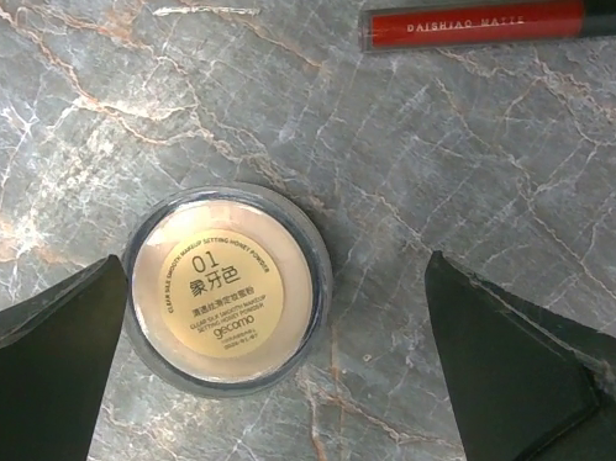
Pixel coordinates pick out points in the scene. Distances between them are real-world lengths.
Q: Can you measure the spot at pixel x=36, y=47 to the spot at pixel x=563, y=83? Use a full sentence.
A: As the crow flies, the spot at pixel x=36, y=47 to the spot at pixel x=563, y=83 is 174 mm.
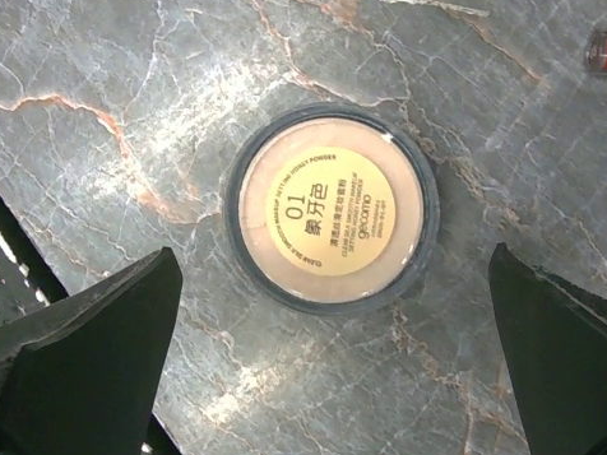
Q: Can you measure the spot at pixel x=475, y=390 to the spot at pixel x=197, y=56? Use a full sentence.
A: As the crow flies, the spot at pixel x=475, y=390 to the spot at pixel x=197, y=56 is 146 mm.
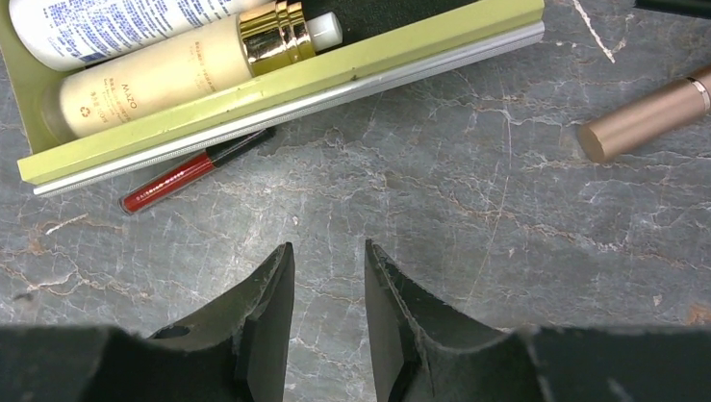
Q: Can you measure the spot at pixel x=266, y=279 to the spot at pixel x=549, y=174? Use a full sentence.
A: As the crow flies, the spot at pixel x=266, y=279 to the spot at pixel x=549, y=174 is 173 mm.
